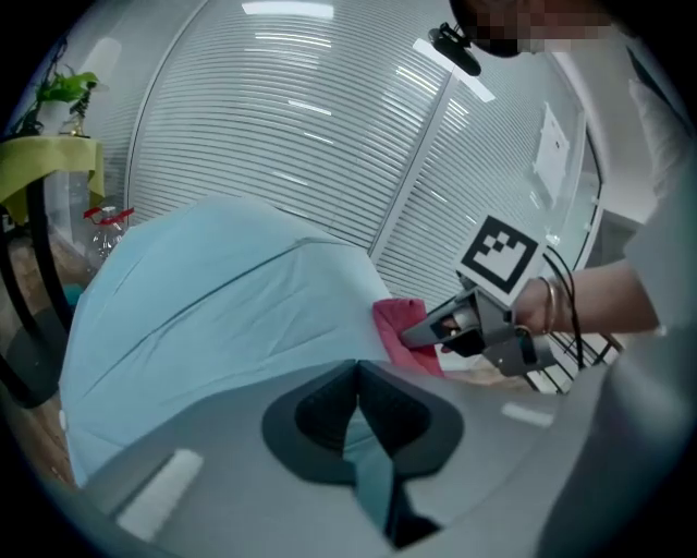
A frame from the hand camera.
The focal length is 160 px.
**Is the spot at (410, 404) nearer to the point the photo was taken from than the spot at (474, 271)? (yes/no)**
yes

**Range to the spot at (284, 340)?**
14.5 centimetres

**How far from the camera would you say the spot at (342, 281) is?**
22.5 centimetres

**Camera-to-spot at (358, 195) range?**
50.4 centimetres

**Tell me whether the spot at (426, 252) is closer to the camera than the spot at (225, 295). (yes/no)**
no

